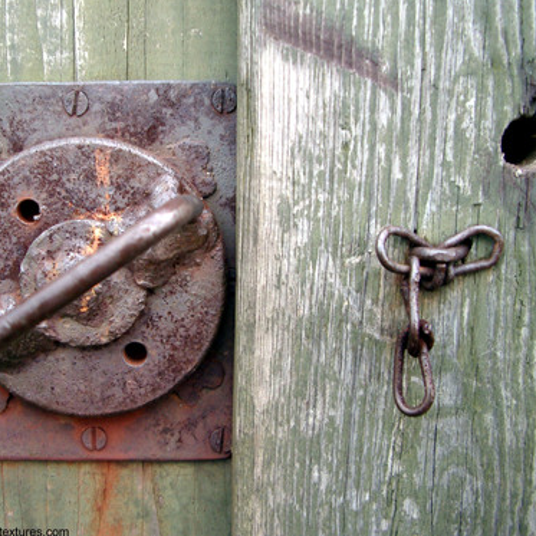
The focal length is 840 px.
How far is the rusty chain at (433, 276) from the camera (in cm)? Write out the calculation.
Edge pixels: (408, 230), (409, 416)
Actual size ≈ 7.8 cm
Size in pixels = √((409 − 408)² + (416 − 230)²) = 186 px
Distance from the camera = focal length × actual size / size in pixels = 840 × 7.8 / 186 = 35.2 cm
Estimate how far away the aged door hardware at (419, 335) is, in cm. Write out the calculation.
Edge pixels: (415, 232), (415, 416)
Actual size ≈ 7.6 cm
Size in pixels = 416 − 232 = 184 px
Distance from the camera = focal length × actual size / size in pixels = 840 × 7.6 / 184 = 34.7 cm
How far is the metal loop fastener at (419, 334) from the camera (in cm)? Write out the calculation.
Edge pixels: (410, 230), (410, 416)
Actual size ≈ 7.7 cm
Size in pixels = 416 − 230 = 186 px
Distance from the camera = focal length × actual size / size in pixels = 840 × 7.7 / 186 = 34.8 cm
